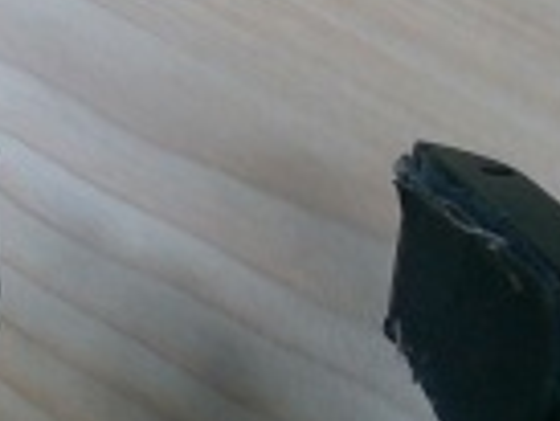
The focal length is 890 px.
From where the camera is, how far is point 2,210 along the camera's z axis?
0.456 feet

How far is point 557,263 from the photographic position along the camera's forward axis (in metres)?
0.08

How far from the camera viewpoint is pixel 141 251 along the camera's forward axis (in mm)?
141

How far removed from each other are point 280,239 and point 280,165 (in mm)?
13

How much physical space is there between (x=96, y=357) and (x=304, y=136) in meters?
0.05

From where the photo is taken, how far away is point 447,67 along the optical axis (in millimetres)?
165

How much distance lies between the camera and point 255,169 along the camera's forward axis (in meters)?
0.15

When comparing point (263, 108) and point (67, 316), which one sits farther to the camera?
point (263, 108)

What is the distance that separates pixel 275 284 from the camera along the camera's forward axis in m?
0.14

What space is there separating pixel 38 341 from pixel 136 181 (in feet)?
0.10

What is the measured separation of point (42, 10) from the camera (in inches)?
6.09

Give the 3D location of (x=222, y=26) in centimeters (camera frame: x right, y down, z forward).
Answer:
(-1.1, -3.3, 16.0)

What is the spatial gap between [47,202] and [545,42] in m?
0.09

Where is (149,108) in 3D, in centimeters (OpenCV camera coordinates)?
(-2.3, -1.8, 15.1)

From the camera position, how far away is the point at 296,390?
5.39 inches

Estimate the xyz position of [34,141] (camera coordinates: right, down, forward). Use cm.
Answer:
(-4.1, -1.2, 14.5)

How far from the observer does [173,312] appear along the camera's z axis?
0.14 m

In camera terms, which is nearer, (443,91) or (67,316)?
(67,316)
